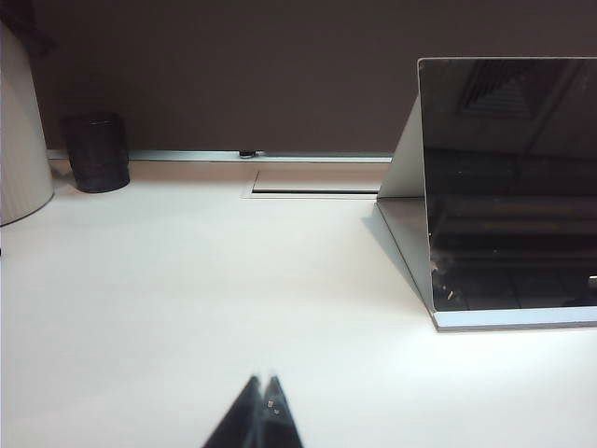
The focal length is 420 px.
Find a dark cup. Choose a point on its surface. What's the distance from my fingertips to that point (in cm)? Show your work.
Where the fingertips would meet: at (264, 394), depth: about 9.5 cm
Dark cup: at (95, 151), depth: about 57.4 cm
Forward = object depth - fingertip depth = 57.4 - 9.5 = 47.9 cm
Right of the fingertips: about -27.5 cm
Down from the fingertips: about -13.7 cm
Total distance = sqrt(forward^2 + right^2 + down^2) = sqrt(47.9^2 + (-27.5)^2 + (-13.7)^2) = 56.9 cm
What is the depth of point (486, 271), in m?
0.370
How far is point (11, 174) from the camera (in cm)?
49.1
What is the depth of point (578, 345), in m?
0.333
